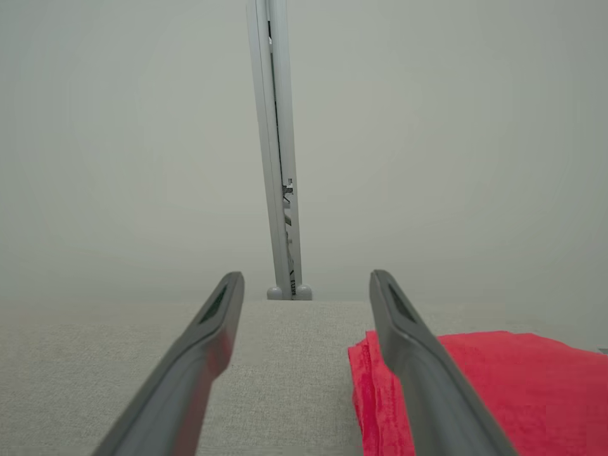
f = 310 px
What depth would a depth sensor at the camera report for the spot at (88, 38)?
Approximately 0.628 m.
The spot at (320, 141) is how far from the camera?
Approximately 0.649 m.
Let me know the depth of the spot at (101, 363).
Approximately 0.332 m.
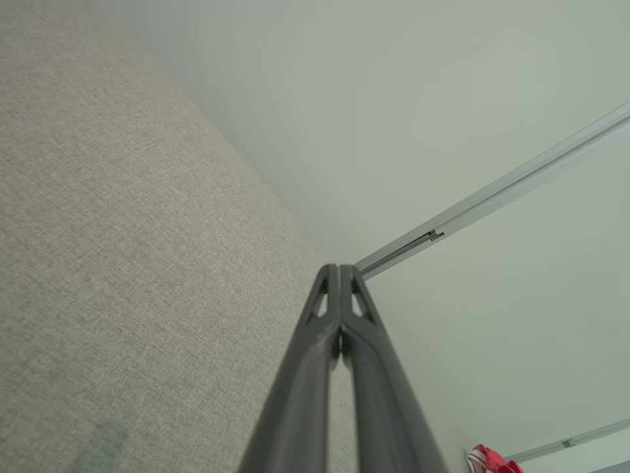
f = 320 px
What depth would a depth sensor at the camera report for the spot at (389, 222)?
Approximately 0.728 m.
The spot at (209, 380) is how far from the camera?
Approximately 0.195 m.
Let me know the depth of the spot at (575, 296).
Approximately 0.765 m.
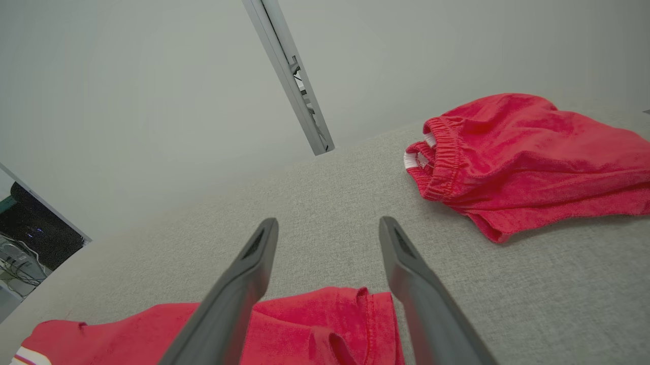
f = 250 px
What depth would a depth sensor at the camera report for the spot at (318, 287)?
Approximately 0.203 m.
The spot at (450, 321) is how far from the camera?
Approximately 0.062 m.
Let me know the depth of the spot at (172, 182).
Approximately 0.789 m.
